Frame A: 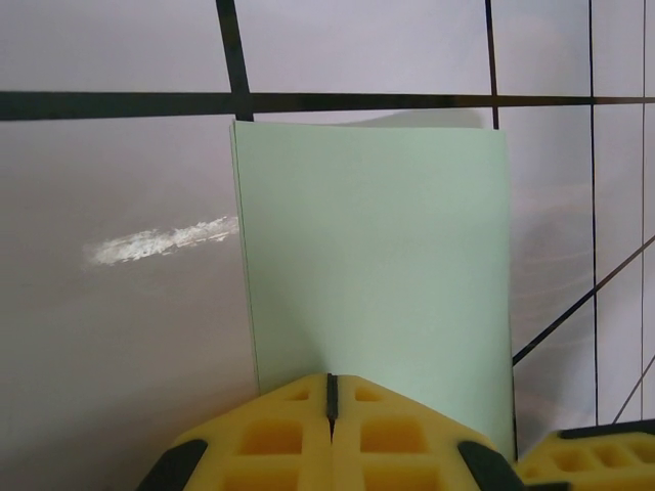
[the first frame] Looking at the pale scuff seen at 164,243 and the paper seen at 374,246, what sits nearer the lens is the pale scuff.
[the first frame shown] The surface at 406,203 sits 11.3 cm from the camera.
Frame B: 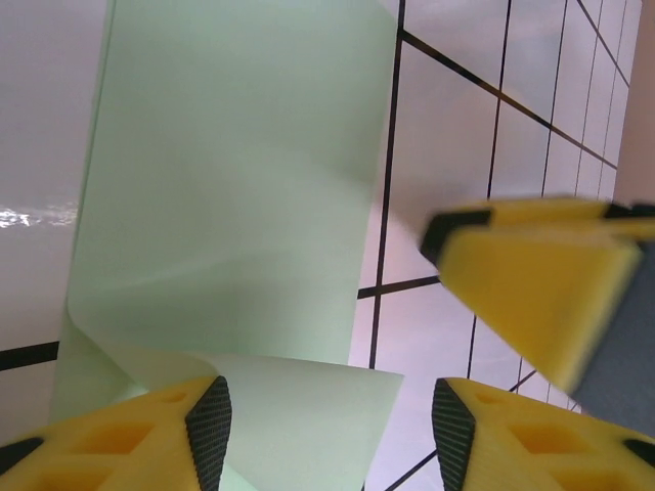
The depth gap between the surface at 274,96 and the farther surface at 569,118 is 21.4 cm.
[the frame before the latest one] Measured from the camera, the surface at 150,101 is 6.8 cm away.
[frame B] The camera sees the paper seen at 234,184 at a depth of 11.0 cm.
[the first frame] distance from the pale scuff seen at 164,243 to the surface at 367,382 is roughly 5.0 cm
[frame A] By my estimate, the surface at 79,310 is 6.3 cm from the camera.
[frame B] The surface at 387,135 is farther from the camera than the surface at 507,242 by 6.0 cm.
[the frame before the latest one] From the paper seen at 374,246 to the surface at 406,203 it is 1.7 cm.
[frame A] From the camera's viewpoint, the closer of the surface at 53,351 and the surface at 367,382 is the surface at 53,351.
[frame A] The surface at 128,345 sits 6.8 cm from the camera.
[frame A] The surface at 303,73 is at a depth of 8.8 cm.
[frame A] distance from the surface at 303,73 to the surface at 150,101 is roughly 3.4 cm
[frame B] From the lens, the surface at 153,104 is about 9.2 cm away.
